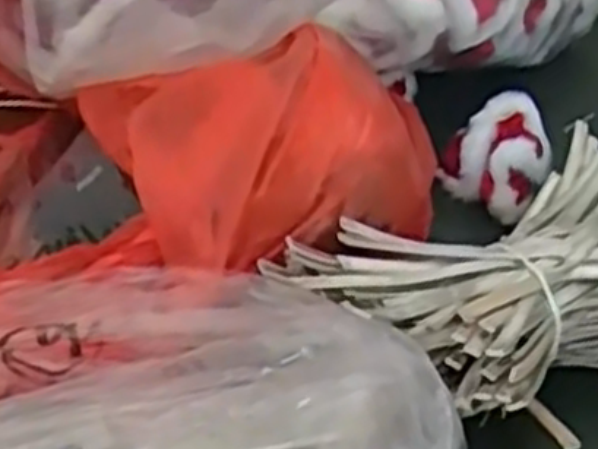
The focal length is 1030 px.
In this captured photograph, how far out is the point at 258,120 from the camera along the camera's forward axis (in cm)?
51.2

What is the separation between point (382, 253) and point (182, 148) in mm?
115

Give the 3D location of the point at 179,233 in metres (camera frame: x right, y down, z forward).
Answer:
(-0.057, 0.004, 0.504)

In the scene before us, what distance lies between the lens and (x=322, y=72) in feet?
1.742

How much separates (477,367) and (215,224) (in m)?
0.142

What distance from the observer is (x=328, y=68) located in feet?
1.770

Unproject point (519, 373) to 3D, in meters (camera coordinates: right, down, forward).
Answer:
(0.104, 0.070, 0.481)

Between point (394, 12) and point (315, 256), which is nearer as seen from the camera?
point (315, 256)

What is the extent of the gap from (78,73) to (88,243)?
0.336 ft

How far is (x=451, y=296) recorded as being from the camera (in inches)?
19.58

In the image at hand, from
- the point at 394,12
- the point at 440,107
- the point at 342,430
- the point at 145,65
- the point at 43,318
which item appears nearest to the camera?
the point at 342,430

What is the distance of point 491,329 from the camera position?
0.489m

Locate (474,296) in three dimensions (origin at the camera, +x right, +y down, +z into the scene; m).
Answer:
(0.085, 0.035, 0.500)

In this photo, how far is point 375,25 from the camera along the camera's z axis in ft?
2.159

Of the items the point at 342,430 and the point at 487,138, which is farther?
the point at 487,138

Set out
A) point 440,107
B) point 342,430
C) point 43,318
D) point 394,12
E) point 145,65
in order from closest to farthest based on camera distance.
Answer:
point 342,430 → point 43,318 → point 145,65 → point 394,12 → point 440,107

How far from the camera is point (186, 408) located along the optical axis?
400mm

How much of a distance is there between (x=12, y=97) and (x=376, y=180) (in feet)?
0.987

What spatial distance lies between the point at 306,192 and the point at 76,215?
4.90 inches

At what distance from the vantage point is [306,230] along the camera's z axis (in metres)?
0.527

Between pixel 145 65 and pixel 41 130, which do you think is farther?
pixel 41 130

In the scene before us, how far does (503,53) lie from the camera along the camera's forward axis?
74.4cm

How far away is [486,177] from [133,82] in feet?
0.778
